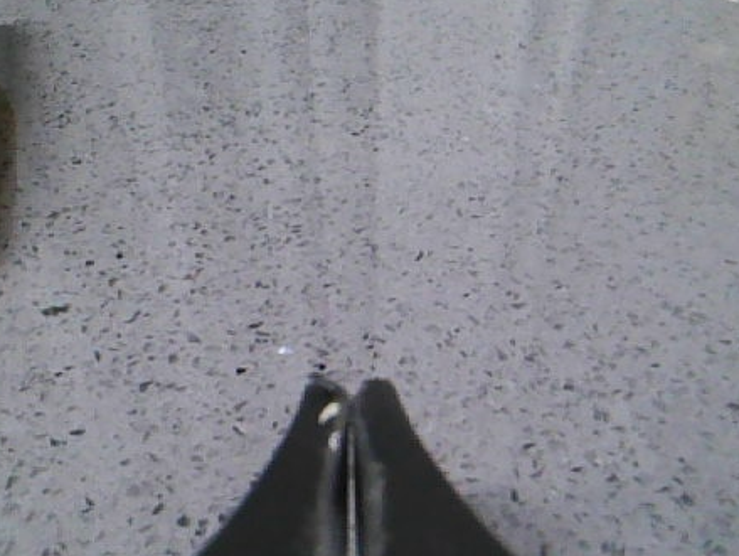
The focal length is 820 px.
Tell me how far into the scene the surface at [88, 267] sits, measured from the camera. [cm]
21.0
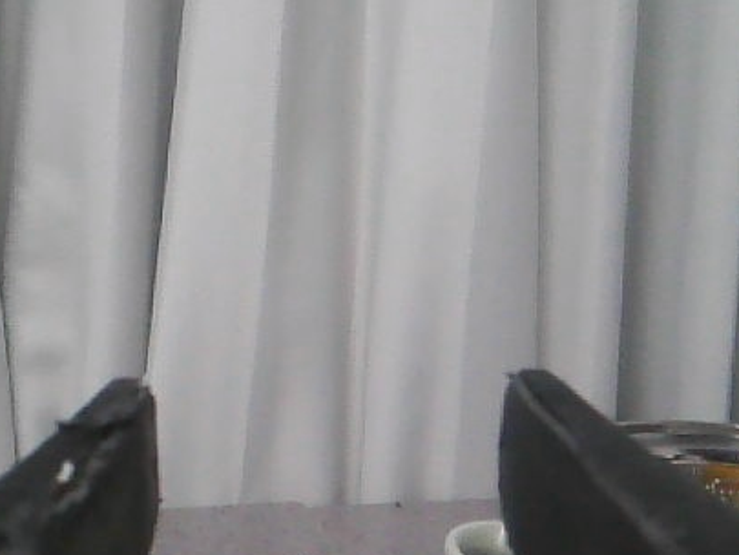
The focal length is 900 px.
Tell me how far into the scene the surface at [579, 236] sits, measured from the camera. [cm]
77.0
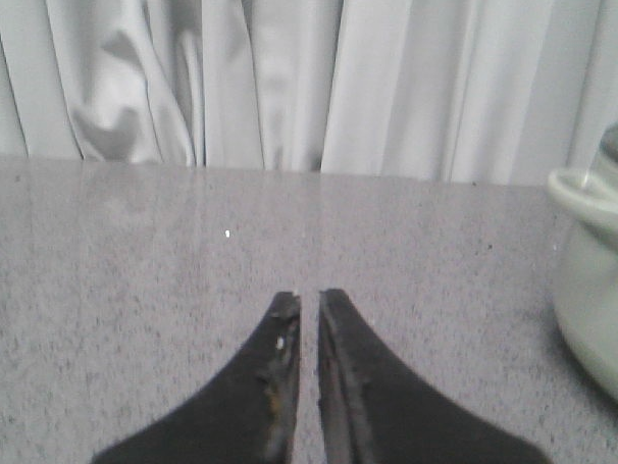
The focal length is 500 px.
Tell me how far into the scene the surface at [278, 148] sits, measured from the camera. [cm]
68.6
